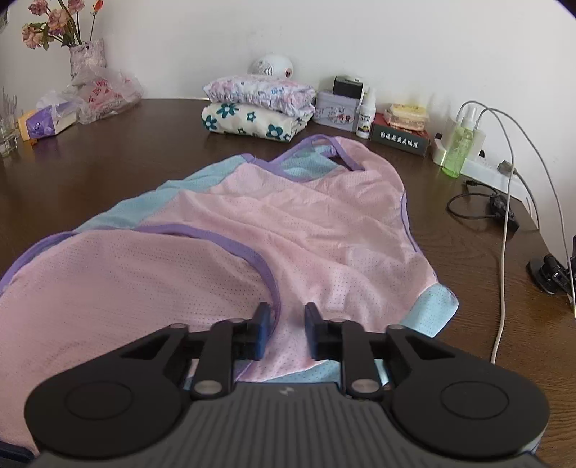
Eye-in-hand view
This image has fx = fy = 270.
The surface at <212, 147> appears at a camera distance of 0.371 m.
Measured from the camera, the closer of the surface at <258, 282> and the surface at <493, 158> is the surface at <258, 282>.
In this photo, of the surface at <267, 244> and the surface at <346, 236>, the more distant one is the surface at <346, 236>.
